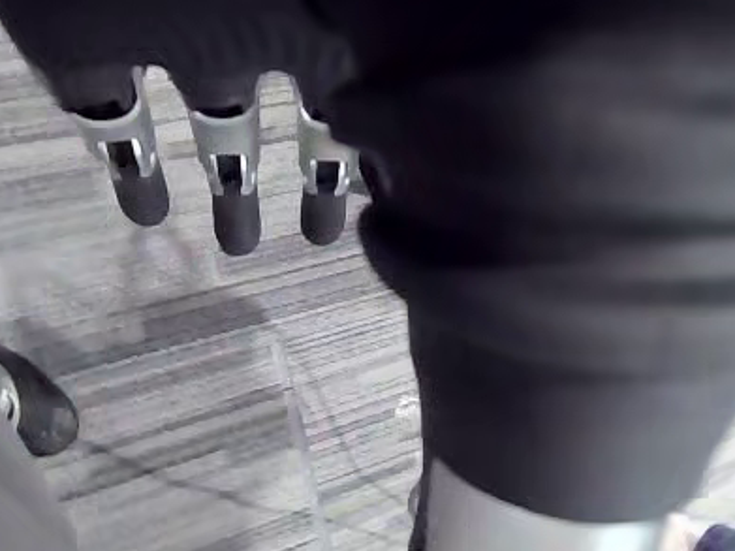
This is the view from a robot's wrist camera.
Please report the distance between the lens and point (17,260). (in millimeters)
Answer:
It's roughly 521 mm from the lens.
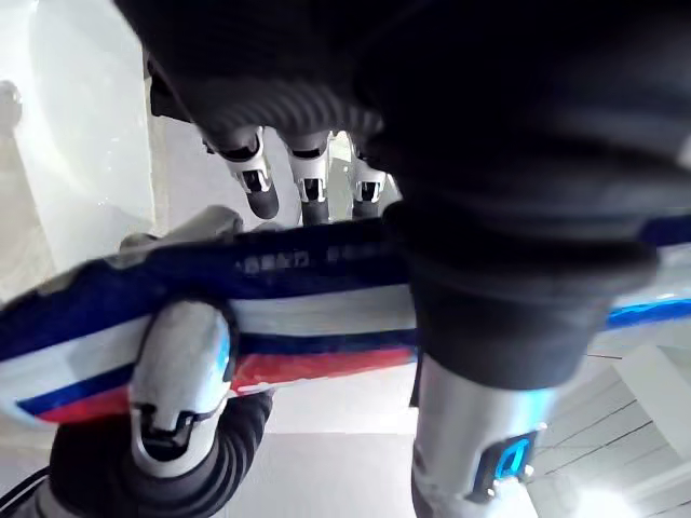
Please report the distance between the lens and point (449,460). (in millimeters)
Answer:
It's roughly 87 mm from the lens.
